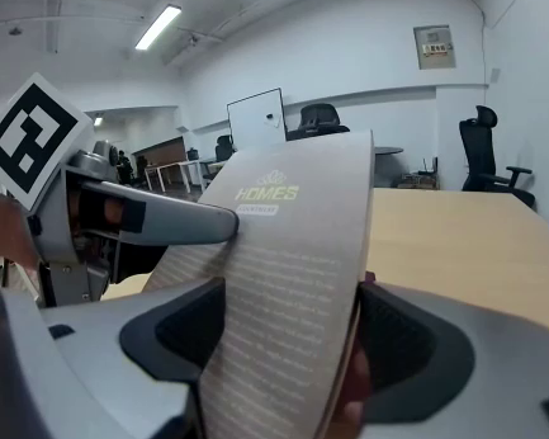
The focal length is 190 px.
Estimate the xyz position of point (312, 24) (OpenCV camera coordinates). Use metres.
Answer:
(0.472, -2.633, 1.776)

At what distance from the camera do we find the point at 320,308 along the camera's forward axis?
0.093 m

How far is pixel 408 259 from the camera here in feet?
0.932

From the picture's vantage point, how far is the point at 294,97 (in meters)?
2.437

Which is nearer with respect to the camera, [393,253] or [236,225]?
[236,225]

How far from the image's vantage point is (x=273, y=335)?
9.5cm

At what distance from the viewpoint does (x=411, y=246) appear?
310 mm

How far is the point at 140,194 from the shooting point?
0.324 ft

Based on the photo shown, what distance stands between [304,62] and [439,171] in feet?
7.653

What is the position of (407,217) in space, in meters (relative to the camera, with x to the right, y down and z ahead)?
(0.325, 0.004, 0.409)

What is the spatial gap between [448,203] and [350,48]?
2.498m

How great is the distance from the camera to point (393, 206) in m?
0.480

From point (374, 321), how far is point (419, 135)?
2.660 metres

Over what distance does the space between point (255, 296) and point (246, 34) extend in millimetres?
3854

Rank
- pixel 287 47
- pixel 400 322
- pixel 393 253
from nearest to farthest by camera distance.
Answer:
pixel 400 322 < pixel 393 253 < pixel 287 47

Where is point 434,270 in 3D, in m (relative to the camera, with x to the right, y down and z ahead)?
(0.247, 0.090, 0.244)

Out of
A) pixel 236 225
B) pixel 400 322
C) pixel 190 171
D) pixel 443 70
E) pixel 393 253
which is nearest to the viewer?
pixel 400 322

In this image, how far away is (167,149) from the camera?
5148 millimetres

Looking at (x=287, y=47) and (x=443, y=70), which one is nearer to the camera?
(x=443, y=70)

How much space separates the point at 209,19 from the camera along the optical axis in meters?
2.109

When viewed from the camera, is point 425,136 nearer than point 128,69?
Yes

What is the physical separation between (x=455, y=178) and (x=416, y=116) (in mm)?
916

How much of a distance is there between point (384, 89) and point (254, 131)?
205.2cm
